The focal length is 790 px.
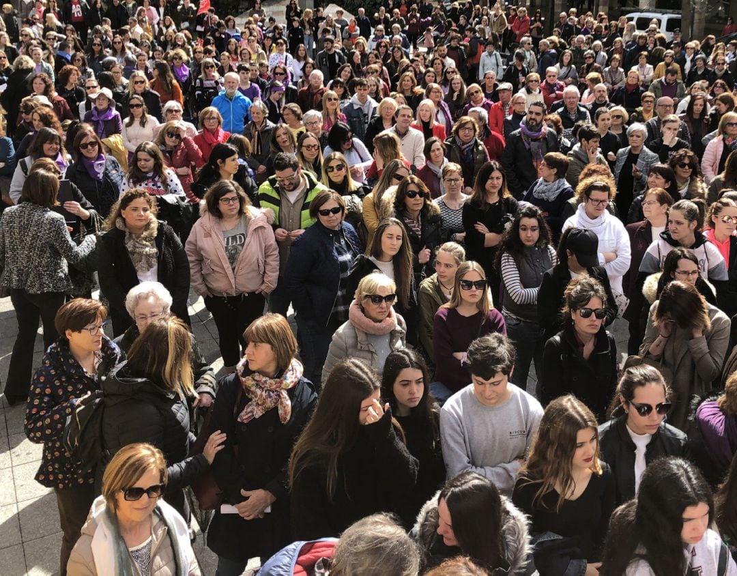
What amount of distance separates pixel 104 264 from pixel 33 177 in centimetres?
83

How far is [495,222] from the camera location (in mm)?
6840

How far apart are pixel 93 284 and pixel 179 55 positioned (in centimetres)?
838

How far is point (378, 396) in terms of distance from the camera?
3.68m

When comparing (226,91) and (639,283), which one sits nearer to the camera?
(639,283)

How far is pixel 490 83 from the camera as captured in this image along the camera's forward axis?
40.3 ft

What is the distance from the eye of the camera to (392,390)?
416 centimetres

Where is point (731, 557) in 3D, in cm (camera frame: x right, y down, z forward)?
(155, 115, 336)

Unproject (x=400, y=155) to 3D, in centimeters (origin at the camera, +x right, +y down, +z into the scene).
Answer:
(32, -134, 797)

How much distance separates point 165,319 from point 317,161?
414cm

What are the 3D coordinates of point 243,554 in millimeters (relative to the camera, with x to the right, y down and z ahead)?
(-628, 1343, 3980)

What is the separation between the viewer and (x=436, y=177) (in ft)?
26.2

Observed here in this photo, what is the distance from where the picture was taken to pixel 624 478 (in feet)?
13.0

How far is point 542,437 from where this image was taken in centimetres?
374

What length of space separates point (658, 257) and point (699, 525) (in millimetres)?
3216

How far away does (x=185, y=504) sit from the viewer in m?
4.14

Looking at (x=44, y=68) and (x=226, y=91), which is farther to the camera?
(x=44, y=68)

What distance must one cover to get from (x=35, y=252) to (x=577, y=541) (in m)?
4.40

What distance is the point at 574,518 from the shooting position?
3.66 meters

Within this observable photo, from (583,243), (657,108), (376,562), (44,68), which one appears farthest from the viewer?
(44,68)

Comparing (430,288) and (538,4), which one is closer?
(430,288)

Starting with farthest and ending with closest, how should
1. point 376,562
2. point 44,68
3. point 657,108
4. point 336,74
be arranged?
point 336,74 → point 44,68 → point 657,108 → point 376,562

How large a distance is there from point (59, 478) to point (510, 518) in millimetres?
2384
